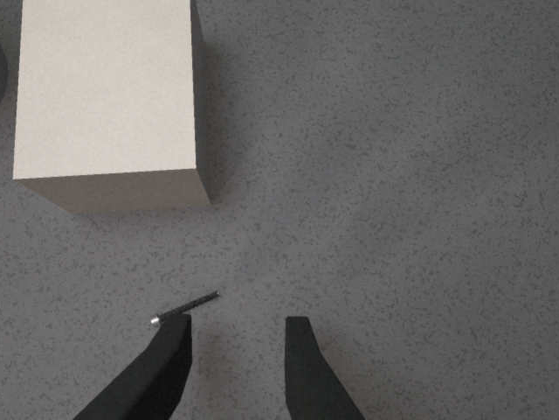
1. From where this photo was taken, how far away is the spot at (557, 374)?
17.7cm
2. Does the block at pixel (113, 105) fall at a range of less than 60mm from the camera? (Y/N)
N
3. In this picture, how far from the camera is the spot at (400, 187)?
19.2cm
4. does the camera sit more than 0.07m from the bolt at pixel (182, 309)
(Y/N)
Y
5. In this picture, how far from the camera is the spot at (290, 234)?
18.6cm
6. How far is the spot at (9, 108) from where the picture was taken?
19.3cm
